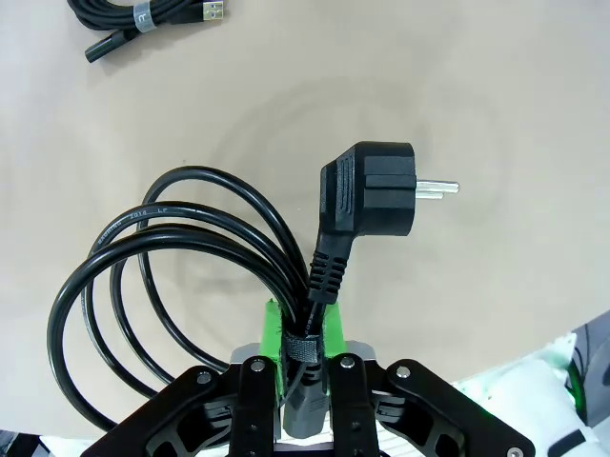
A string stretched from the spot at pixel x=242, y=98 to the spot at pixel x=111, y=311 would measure 18.9 cm.
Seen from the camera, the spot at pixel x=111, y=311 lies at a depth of 24.1 cm.
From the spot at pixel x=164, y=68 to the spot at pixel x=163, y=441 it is 20.4 cm.
